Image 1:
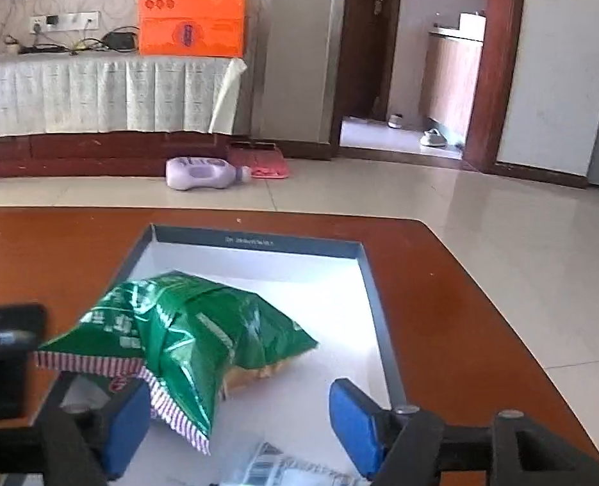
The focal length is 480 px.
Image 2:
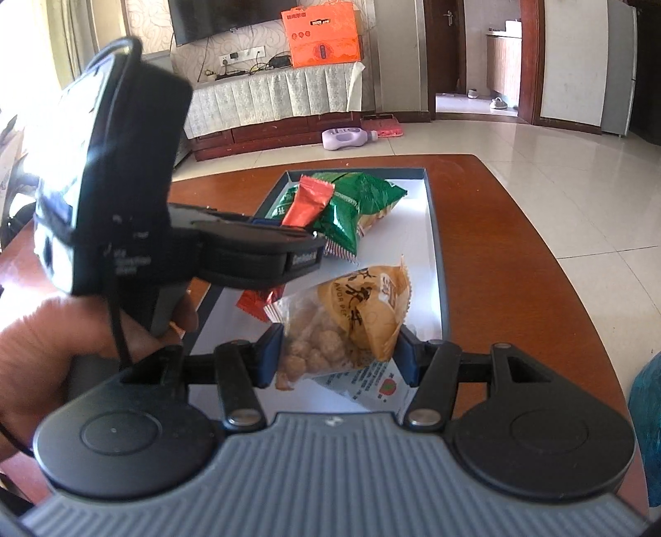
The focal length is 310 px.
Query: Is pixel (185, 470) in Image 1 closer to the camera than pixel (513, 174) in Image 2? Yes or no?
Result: yes
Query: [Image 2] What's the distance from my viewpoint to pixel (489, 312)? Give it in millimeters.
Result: 219
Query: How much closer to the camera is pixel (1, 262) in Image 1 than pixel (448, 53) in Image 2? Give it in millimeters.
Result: 2362
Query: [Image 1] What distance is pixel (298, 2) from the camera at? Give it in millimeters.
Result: 2010
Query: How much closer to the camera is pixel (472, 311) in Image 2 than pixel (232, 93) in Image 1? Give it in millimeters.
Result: 1543
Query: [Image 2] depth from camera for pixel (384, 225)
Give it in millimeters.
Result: 314
